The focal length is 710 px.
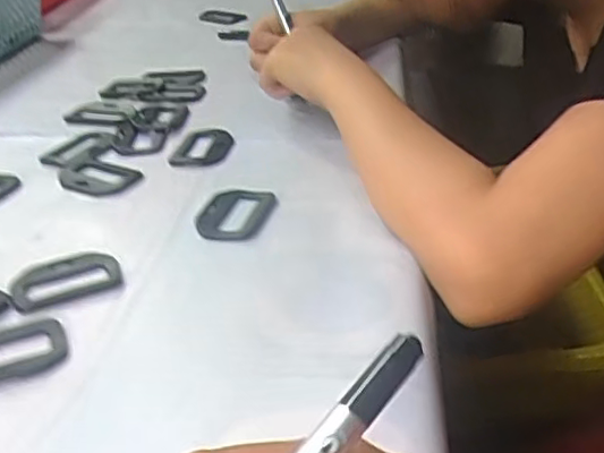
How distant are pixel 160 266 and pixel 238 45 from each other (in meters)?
0.421

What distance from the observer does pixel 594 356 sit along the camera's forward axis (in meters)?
0.540

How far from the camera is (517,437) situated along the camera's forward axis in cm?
59.6

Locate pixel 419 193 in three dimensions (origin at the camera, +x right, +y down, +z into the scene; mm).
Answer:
(69, -20, 417)

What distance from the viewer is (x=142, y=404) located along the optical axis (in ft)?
1.065

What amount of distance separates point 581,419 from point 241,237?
35.4cm

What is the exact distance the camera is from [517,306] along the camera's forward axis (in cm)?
38.5

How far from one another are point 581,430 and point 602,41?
32.1 cm

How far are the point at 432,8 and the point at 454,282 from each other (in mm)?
261

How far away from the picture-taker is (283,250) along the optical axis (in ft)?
1.403

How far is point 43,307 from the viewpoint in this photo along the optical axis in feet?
1.272

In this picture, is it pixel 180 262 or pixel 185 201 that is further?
pixel 185 201

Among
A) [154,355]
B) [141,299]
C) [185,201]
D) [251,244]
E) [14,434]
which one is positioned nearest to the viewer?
[14,434]

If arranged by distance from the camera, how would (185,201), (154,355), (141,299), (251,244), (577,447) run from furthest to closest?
(577,447) > (185,201) > (251,244) > (141,299) > (154,355)

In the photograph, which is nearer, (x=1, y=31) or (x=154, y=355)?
(x=154, y=355)

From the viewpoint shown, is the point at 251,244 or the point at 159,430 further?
the point at 251,244

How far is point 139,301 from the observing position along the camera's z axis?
0.390 meters

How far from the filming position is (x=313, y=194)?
0.486 metres

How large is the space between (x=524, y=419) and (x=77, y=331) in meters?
0.386

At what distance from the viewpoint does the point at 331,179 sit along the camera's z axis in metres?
0.499

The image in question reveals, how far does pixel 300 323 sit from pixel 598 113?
203mm

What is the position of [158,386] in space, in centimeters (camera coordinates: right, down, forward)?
(-6.8, 7.6, 33.4)

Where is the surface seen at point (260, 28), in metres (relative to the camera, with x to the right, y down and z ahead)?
(-0.038, -0.180, 0.644)
